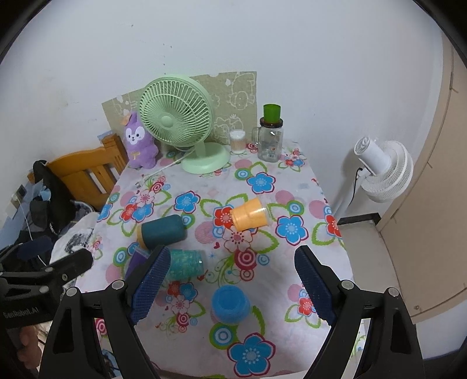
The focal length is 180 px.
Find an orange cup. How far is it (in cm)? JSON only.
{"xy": [249, 218], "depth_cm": 38.3}
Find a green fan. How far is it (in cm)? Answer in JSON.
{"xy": [174, 121], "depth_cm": 39.3}
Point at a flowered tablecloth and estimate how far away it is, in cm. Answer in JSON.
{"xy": [292, 186], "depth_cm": 50.5}
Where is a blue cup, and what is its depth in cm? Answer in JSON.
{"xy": [230, 304], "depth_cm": 24.1}
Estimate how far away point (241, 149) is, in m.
0.633
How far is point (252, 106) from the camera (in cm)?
58.0
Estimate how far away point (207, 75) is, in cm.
49.1
